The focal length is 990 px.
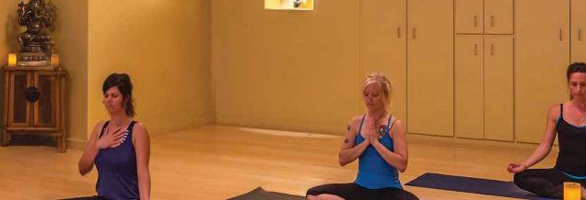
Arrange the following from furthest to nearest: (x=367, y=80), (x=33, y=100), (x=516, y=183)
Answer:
1. (x=33, y=100)
2. (x=516, y=183)
3. (x=367, y=80)

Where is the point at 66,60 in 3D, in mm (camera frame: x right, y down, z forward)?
(-1663, -292, 7165)

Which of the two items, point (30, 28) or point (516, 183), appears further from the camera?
point (30, 28)

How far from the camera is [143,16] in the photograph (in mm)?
7695

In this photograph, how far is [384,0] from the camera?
788 cm

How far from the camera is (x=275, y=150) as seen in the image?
7255 millimetres

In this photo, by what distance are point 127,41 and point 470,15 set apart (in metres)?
2.57

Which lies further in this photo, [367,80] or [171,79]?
[171,79]

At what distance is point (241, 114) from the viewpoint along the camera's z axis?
8.60 m

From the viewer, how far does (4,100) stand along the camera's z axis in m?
7.15

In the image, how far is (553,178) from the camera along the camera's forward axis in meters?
5.48

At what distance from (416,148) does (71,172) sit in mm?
2627

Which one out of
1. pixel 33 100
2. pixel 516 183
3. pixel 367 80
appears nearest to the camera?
pixel 367 80

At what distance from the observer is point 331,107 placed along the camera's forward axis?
26.8 feet

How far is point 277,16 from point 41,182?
313 centimetres

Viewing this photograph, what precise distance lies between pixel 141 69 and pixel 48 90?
0.90 m

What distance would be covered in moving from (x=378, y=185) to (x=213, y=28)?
13.4 feet

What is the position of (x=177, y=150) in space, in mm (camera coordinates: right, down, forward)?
(-842, 365, 7199)

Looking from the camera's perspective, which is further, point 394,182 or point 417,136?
point 417,136

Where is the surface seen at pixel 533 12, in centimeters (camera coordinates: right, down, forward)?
(170, -63, 738)

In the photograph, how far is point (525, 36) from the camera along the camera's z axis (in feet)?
24.4

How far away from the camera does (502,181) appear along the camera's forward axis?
6087 millimetres

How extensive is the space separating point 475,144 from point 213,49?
2410 mm
